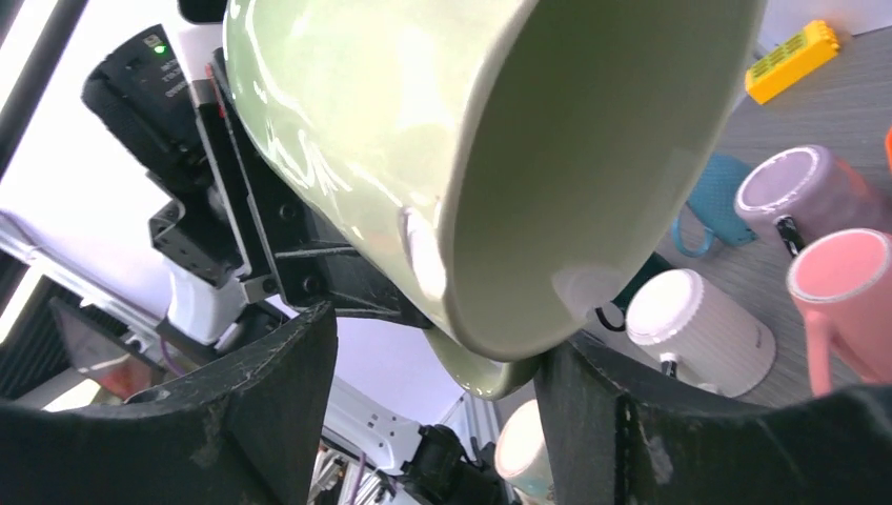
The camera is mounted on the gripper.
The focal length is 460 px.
From the camera's view, does putting your hand on the left side of the pink mug at pixel (840, 273) and pushing move the pink mug at pixel (840, 273) toward the handle at pixel (490, 381)?
no
Starting at the pink mug at pixel (840, 273) in the picture, which horizontal direction leads toward the handle at pixel (490, 381), left or right?
left
A laser rangefinder at the camera fires one pulse that strikes both the pink mug at pixel (840, 273) and the handle at pixel (490, 381). Does the reflection off the pink mug at pixel (840, 273) come back earlier?
no
